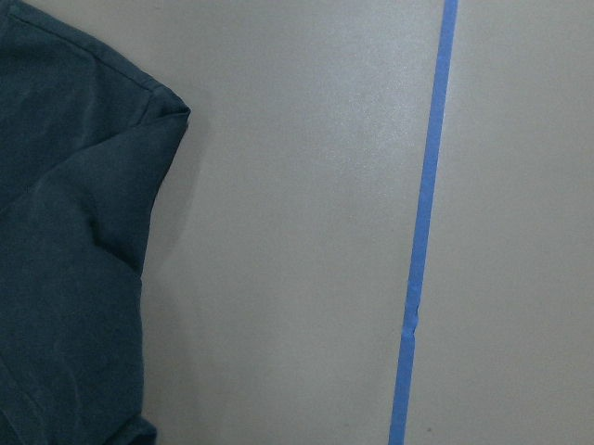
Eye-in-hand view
Prompt: The spot at pixel (453, 236) to the spot at pixel (572, 78), how far? [inches] No need to be exact.
Response: Somewhere around 6 in.

Prompt: For this image, determine the depth of the spot at pixel (363, 35). [inches] No need to be exact.
Response: Depth: 13 in.

Prompt: Are the camera and the spot at pixel (420, 123) separated by more than 7 in? Yes or no?
Response: yes

